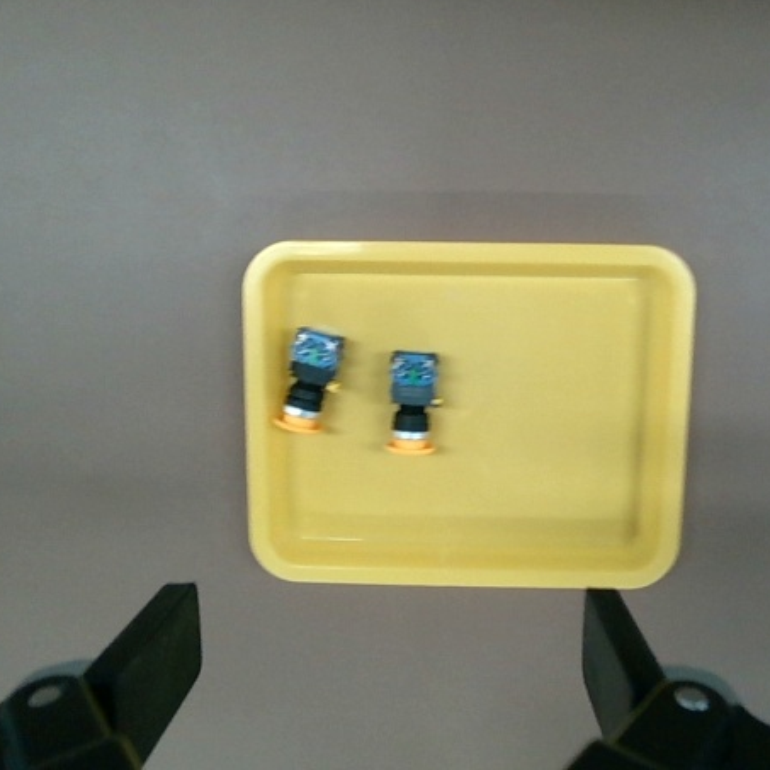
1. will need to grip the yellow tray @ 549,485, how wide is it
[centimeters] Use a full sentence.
The estimated width of the yellow tray @ 549,485 is 32.8 centimetres.
